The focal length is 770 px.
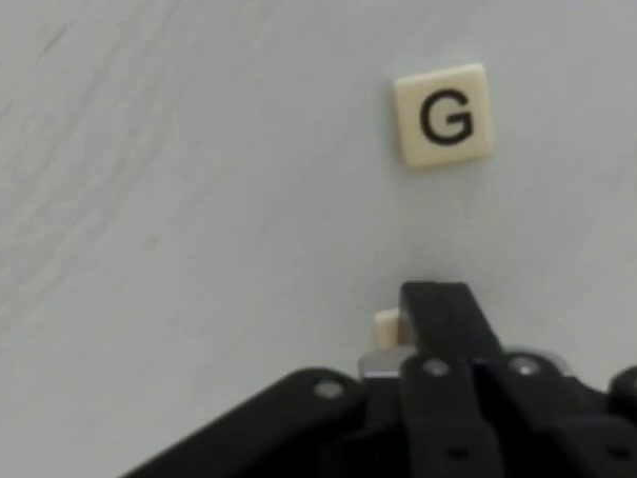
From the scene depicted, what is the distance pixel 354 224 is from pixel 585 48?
0.059 m

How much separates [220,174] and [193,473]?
0.260 feet

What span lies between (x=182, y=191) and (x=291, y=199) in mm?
24

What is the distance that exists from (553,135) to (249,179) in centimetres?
6.5

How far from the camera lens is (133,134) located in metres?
0.163

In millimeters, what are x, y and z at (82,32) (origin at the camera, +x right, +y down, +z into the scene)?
(-48, -42, 156)

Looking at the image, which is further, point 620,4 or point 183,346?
point 183,346

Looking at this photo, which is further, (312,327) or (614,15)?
(312,327)

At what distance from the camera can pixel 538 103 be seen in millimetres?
160

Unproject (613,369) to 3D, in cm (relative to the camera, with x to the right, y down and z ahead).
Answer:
(6.8, 3.0, 18.0)

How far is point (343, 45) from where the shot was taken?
0.157 meters

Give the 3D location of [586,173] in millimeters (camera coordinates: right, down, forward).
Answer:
(57, -14, 165)

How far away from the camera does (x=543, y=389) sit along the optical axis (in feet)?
0.401

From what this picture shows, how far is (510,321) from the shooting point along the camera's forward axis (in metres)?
0.176

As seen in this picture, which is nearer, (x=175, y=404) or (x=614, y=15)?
(x=614, y=15)

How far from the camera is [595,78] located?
15.9 centimetres

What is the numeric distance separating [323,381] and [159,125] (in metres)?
0.071

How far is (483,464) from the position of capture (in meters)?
0.096

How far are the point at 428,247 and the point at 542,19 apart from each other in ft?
0.172

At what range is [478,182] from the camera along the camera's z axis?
16.6 centimetres

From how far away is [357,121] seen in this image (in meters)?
0.162
